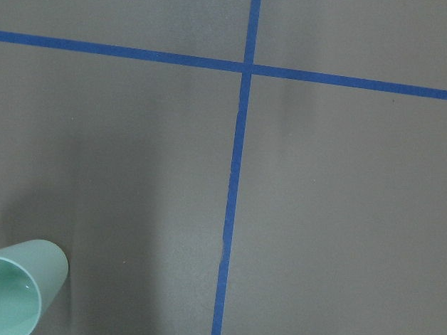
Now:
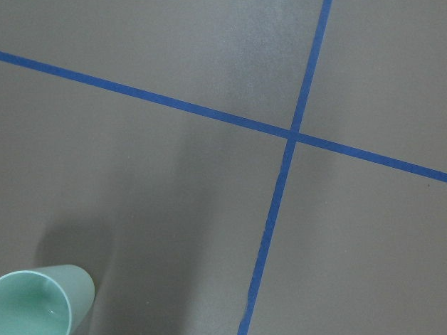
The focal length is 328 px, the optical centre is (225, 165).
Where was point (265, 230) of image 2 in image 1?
[231, 172]
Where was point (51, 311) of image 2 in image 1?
[27, 287]
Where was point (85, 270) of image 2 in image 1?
[51, 242]
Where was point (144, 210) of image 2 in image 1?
[101, 171]
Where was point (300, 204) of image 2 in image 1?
[264, 140]
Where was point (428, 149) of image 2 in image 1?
[390, 62]
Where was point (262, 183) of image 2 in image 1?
[221, 124]
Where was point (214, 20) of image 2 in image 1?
out of view
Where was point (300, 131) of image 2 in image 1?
[254, 63]
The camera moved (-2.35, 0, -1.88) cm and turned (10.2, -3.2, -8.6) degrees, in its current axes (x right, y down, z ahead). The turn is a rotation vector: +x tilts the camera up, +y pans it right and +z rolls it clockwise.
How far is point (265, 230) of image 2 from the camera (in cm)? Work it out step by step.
Same point in image 1: (231, 172)
Lens distortion: small
Without the rotation = (231, 172) rotated by (-10.2, 3.2, 8.6) degrees = (244, 233)
Shift in x = 244 − 265 = -21 px
Pixels from centre = 244 − 225 = 19 px
Depth = (focal length × move right − pixels from centre × move ahead) ÷ shift = (328 × (-2.35) − 19 × (-1.88)) ÷ (-21) = (-770.8 − (-35.72)) ÷ (-21) = -735.08 ÷ (-21) = 35.0 cm
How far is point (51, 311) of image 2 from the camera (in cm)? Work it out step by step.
Same point in image 1: (27, 287)
Lens distortion: small
Without the rotation = (27, 287) rotated by (-10.2, 3.2, 8.6) degrees = (16, 321)
Shift in x = 16 − 51 = -35 px
Pixels from centre = 16 − 225 = -209 px
Depth = (focal length × move right − pixels from centre × move ahead) ÷ shift = (328 × (-2.35) − (-209) × (-1.88)) ÷ (-35) = (-770.8 − 392.92) ÷ (-35) = -1163.72 ÷ (-35) = 33.2 cm
